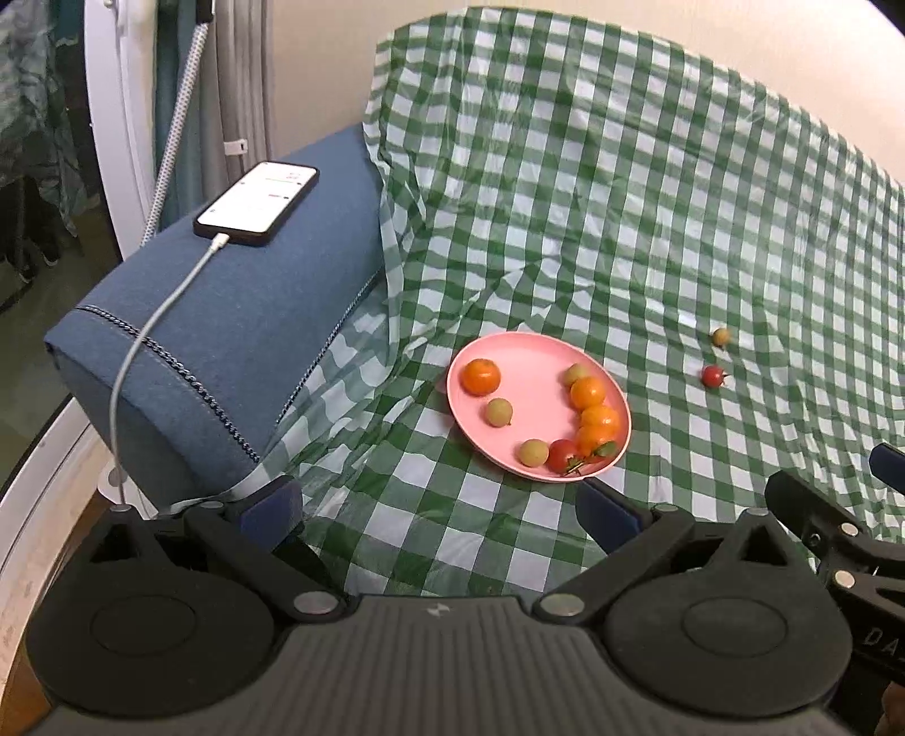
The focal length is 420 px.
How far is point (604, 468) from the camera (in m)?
0.360
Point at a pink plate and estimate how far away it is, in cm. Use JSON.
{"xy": [532, 361], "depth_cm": 47.3}
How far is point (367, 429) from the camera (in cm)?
37.1
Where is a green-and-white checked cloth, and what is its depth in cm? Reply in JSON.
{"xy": [598, 187], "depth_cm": 60.8}
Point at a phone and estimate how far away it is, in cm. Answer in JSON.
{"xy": [259, 202], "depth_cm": 33.7}
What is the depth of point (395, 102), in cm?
54.3
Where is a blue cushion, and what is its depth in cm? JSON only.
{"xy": [202, 405], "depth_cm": 23.6}
